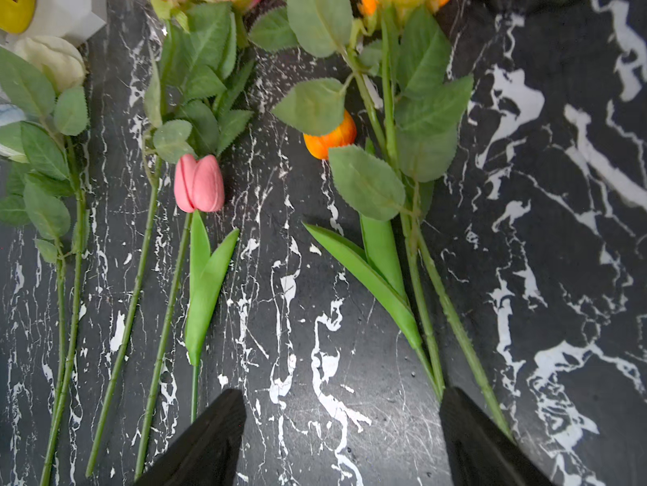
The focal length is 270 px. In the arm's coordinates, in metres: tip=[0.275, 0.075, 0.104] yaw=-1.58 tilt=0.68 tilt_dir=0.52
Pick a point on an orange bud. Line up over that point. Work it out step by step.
Orange bud: at (342, 135)
Where the gripper would land: (403, 345)
Error right in the picture ≈ -0.032 m
Error up in the picture ≈ 0.127 m
Picture right, in the arm's axes = (cos(yaw), sin(yaw)) = (cos(-1.58), sin(-1.58)) = (-0.009, -1.000)
Picture up, in the arm's axes = (-sin(yaw), cos(yaw)) = (1.000, -0.009)
Move = error right × picture right + error up × picture up = -0.032 × (-0.009, -1.000) + 0.127 × (1.000, -0.009) = (0.127, 0.031) m
Goal = tip + move = (0.275, 0.075) + (0.127, 0.031) = (0.402, 0.106) m
Distance to move = √(0.127² + 0.031²) = 0.131 m
Lined up before the move (within 0.02 m)? 0.131 ≥ 0.02, so no
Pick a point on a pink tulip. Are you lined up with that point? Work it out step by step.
Pink tulip: at (199, 193)
Where the gripper would land: (403, 345)
Error right in the picture ≈ -0.153 m
Error up in the picture ≈ 0.103 m
Picture right, in the arm's axes = (cos(yaw), sin(yaw)) = (cos(-1.58), sin(-1.58)) = (-0.009, -1.000)
Picture up, in the arm's axes = (-sin(yaw), cos(yaw)) = (1.000, -0.009)
Move = error right × picture right + error up × picture up = -0.153 × (-0.009, -1.000) + 0.103 × (1.000, -0.009) = (0.104, 0.152) m
Goal = tip + move = (0.275, 0.075) + (0.104, 0.152) = (0.379, 0.227) m
Distance to move = √(0.104² + 0.152²) = 0.184 m
Lined up (within 0.02 m)? 0.184 ≥ 0.02, so no
